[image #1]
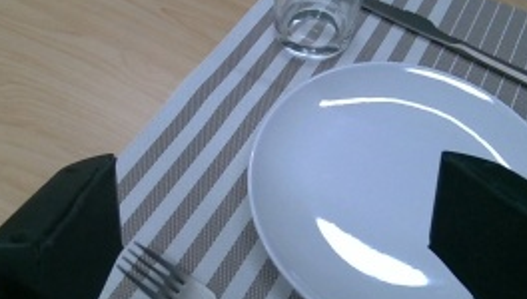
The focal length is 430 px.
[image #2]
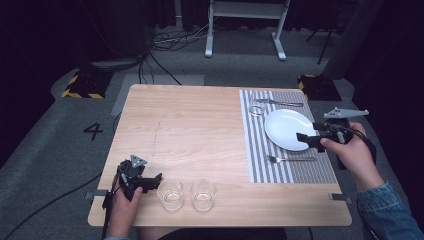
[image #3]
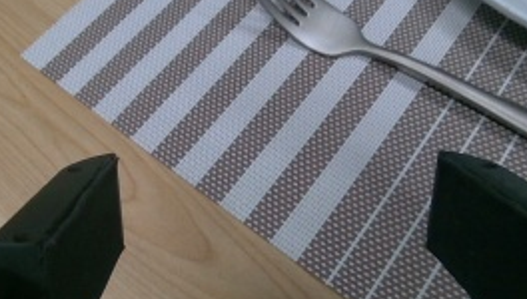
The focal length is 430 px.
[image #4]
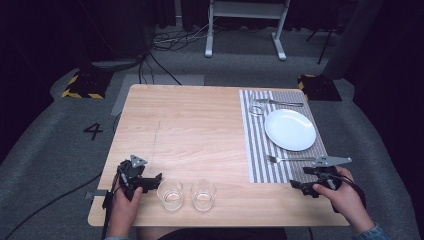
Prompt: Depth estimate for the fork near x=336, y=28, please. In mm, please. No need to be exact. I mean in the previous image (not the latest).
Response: 183 millimeters, roughly.

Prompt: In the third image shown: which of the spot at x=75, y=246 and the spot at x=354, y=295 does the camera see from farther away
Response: The more distant is the spot at x=354, y=295.

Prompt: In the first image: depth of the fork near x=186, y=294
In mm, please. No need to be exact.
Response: Roughly 252 millimeters from the viewpoint.

